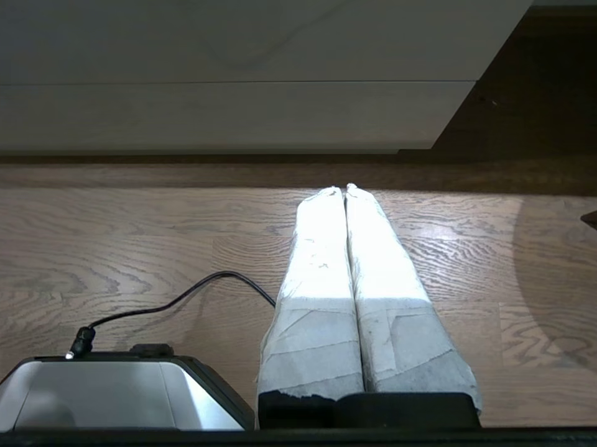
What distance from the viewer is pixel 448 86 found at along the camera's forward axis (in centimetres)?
56.3

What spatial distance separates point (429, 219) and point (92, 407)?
69.4cm

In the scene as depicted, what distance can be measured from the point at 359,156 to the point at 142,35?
0.530 metres

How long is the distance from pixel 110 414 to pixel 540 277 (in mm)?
824

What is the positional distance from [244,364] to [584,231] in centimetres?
76.7

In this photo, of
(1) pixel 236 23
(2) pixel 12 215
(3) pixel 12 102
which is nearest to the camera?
(1) pixel 236 23

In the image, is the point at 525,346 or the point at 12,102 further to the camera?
the point at 525,346

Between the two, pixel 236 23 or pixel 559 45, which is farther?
pixel 559 45

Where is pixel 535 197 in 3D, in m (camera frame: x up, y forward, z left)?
(0.055, 0.847, -0.511)

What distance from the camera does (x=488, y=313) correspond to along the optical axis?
0.804 m

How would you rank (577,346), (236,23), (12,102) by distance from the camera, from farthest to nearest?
(577,346) > (12,102) > (236,23)

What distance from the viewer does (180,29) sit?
18.07 inches

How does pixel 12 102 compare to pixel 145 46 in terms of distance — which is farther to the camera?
pixel 12 102

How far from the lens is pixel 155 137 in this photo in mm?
769

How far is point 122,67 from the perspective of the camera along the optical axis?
1.762 ft

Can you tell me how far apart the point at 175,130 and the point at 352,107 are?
32.4 cm

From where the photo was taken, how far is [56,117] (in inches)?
27.19

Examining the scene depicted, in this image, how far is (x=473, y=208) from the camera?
0.851 metres

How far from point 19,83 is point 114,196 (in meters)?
0.360

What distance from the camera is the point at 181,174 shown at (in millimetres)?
911

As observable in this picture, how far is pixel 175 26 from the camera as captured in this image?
1.493 feet

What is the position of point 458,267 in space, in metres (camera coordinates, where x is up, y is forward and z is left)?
(-0.094, 0.826, -0.333)

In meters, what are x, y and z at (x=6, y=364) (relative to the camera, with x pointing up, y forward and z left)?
(-0.297, 0.844, 0.612)
